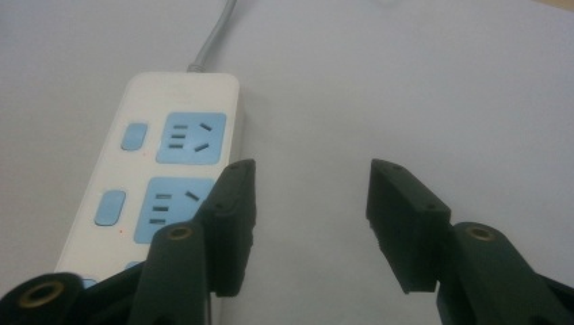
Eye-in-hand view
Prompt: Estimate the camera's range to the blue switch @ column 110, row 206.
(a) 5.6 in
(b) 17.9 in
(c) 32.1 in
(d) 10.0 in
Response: a

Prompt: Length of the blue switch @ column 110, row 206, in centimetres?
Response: 1.8 cm.

